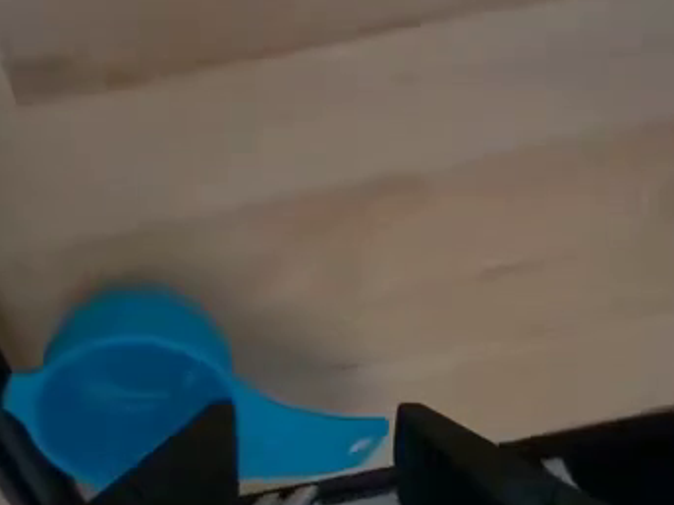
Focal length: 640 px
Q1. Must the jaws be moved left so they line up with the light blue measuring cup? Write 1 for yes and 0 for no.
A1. 1

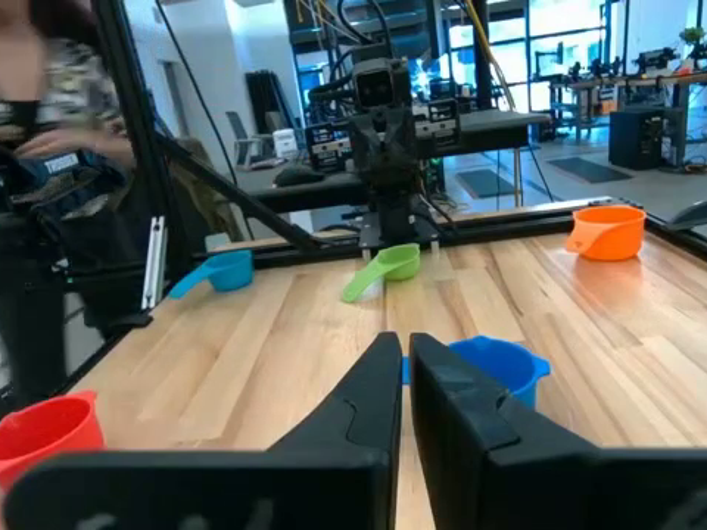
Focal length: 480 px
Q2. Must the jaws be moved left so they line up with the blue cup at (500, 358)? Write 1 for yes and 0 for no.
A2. 0

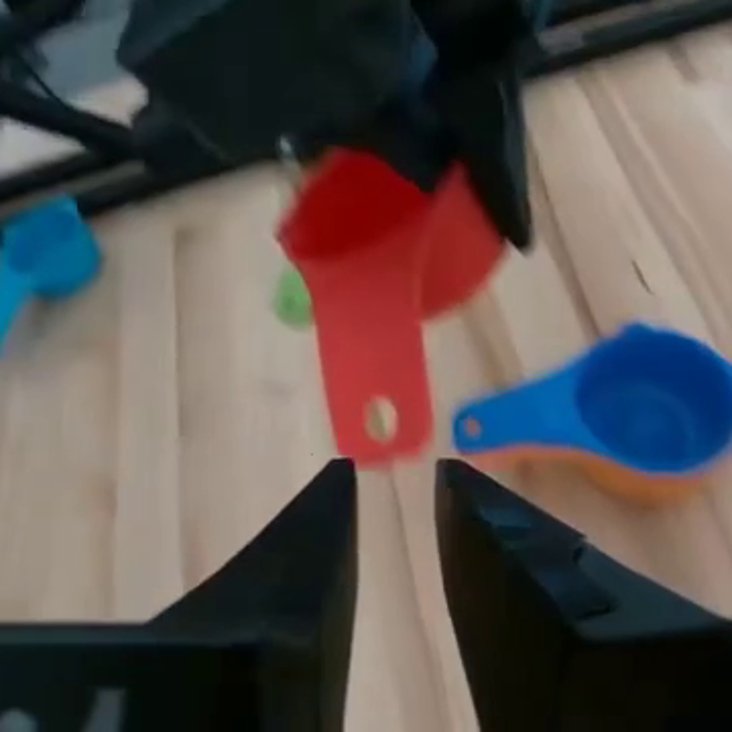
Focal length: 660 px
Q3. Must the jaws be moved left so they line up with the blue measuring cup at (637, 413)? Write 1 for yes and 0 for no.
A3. 0

